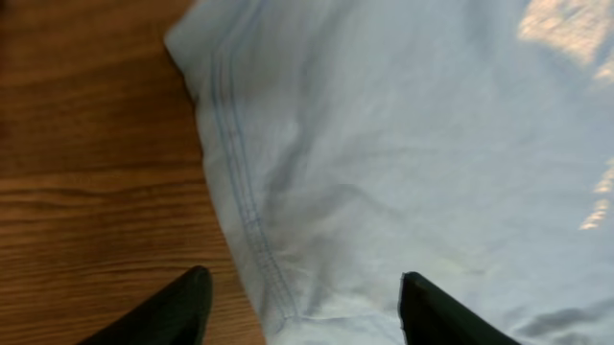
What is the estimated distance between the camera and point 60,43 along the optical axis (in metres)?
0.131

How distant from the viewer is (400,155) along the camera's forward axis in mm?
167

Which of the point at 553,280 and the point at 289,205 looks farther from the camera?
the point at 553,280

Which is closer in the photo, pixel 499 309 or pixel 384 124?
pixel 384 124

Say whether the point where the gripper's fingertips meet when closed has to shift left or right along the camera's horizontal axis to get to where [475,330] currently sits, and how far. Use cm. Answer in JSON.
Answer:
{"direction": "right", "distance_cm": 3.4}

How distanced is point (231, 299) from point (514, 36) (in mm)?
207

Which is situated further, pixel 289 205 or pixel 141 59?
pixel 289 205

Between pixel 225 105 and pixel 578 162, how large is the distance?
206mm

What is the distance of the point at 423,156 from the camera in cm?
16.9

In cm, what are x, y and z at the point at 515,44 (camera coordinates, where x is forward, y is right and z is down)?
(16.0, 10.7, -6.7)

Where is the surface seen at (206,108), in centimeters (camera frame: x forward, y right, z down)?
(14.7, -4.8, -3.1)

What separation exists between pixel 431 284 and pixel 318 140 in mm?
93

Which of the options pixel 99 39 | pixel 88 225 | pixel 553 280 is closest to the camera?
pixel 99 39

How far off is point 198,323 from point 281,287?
9.7cm

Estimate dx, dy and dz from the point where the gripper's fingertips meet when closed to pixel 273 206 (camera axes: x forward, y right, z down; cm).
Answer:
(6.9, -1.7, -1.6)

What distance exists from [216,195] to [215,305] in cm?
6.6

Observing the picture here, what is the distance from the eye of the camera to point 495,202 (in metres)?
0.184

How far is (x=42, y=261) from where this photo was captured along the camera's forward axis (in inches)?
6.10

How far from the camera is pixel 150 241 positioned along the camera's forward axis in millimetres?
160

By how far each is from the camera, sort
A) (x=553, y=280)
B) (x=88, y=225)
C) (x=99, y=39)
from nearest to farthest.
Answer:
(x=99, y=39) < (x=88, y=225) < (x=553, y=280)

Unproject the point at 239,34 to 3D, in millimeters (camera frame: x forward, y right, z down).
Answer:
(140, -31, -63)

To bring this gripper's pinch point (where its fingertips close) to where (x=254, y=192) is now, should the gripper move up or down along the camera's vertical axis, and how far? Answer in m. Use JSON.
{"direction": "up", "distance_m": 0.024}

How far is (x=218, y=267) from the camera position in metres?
0.170

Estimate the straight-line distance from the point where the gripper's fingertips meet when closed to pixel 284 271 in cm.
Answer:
8.5

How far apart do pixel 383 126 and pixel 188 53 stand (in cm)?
10.0

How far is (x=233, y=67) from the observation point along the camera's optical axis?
0.144m

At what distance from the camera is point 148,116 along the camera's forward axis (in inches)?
5.67
